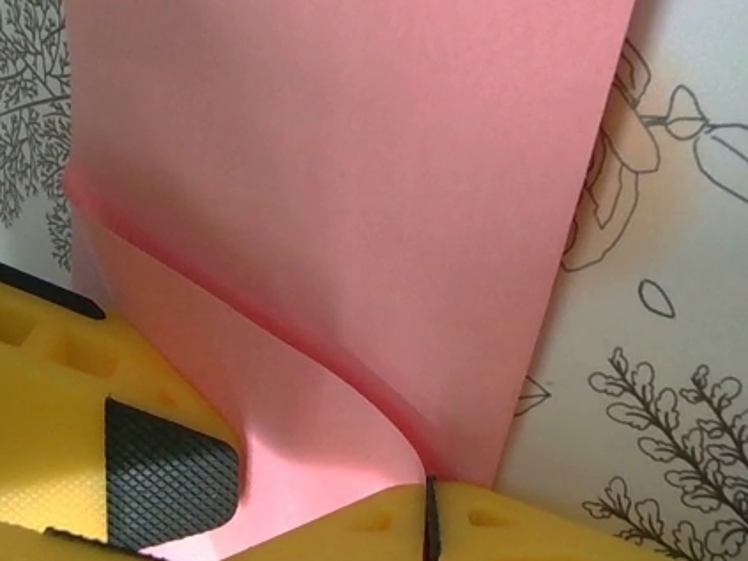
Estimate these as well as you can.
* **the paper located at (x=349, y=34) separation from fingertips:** 6 cm.
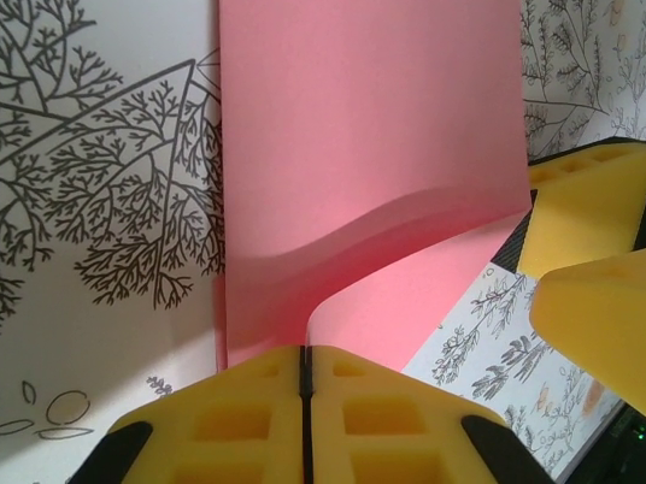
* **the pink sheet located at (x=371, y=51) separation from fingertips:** 7 cm.
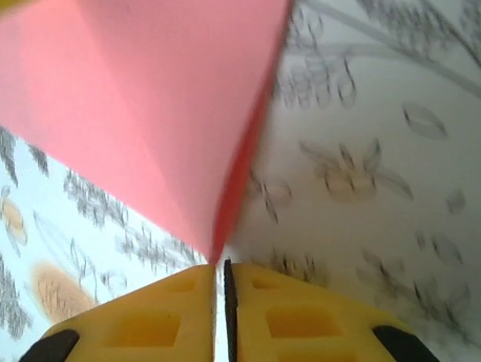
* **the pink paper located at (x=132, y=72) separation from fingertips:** 5 cm.
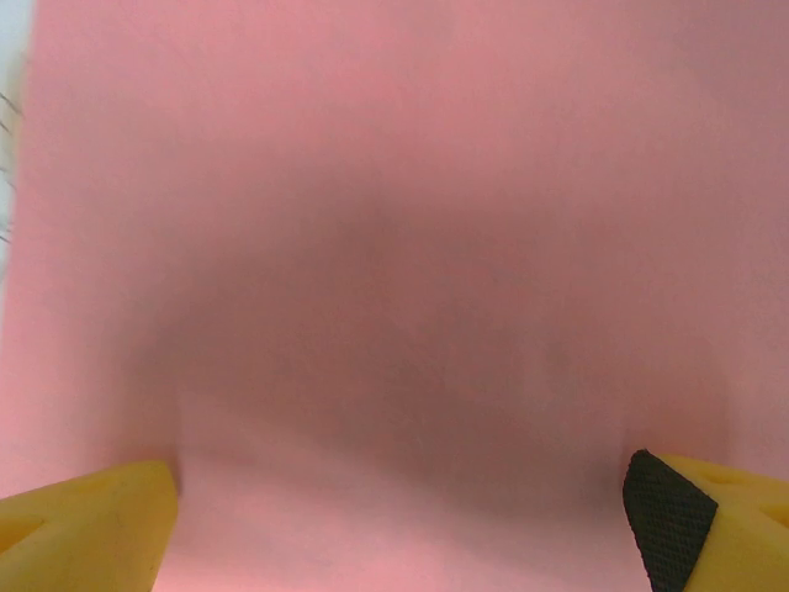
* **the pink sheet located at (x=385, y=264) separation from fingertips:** 4 cm.
